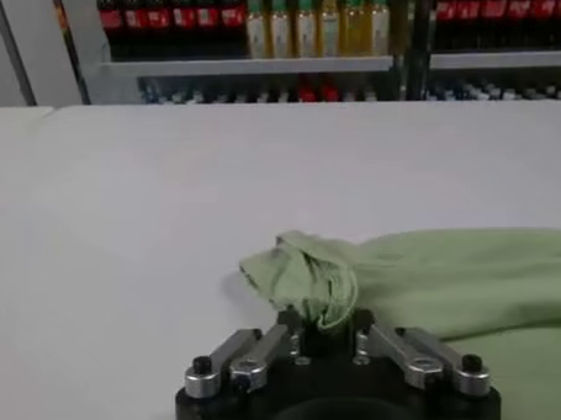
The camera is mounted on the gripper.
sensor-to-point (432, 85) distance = 140.3 cm.
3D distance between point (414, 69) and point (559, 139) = 77.5 cm.
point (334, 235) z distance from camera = 31.7 cm.
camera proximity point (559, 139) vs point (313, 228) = Point (313, 228).
